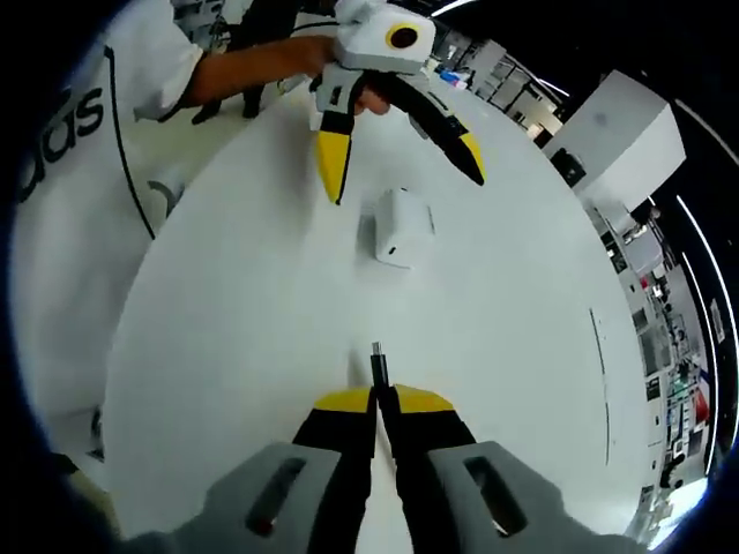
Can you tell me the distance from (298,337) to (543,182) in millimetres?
785

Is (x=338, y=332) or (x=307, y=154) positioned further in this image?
(x=307, y=154)

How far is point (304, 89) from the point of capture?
290mm

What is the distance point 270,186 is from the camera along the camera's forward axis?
17.2 cm

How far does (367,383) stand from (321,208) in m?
0.132

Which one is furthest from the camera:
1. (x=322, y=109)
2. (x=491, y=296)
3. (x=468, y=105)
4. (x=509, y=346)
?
(x=468, y=105)

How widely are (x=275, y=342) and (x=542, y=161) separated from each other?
1.256 metres

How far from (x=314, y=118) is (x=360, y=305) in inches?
5.41

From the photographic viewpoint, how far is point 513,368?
0.600 feet

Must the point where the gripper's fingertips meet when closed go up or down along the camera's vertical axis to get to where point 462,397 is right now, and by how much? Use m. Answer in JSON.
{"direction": "down", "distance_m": 0.026}

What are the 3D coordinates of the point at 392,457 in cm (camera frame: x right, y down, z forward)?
(0.5, 10.2, 11.5)

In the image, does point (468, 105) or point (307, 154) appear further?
point (468, 105)

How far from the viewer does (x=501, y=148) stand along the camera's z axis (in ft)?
1.803

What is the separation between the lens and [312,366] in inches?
4.94

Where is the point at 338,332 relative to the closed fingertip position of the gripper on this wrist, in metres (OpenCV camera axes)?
(-0.037, -0.025, 0.013)

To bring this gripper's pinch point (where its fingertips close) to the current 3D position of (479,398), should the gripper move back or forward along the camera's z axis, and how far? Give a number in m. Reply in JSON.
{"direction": "forward", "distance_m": 0.029}

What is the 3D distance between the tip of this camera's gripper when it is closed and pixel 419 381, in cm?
2.4

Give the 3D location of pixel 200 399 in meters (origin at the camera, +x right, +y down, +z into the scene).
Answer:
(-0.095, 0.062, 0.089)

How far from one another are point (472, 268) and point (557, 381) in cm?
16.3

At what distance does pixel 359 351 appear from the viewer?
0.461 ft

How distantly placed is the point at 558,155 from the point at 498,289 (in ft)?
9.725

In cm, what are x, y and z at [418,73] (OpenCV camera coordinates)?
(3.5, -20.1, 16.9)

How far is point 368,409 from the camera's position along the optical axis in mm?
89

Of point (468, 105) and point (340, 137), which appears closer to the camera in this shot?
point (340, 137)

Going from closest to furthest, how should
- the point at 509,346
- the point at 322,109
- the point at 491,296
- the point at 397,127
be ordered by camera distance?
the point at 322,109 → the point at 509,346 → the point at 491,296 → the point at 397,127

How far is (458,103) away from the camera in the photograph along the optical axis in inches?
26.84

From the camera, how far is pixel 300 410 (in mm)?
111
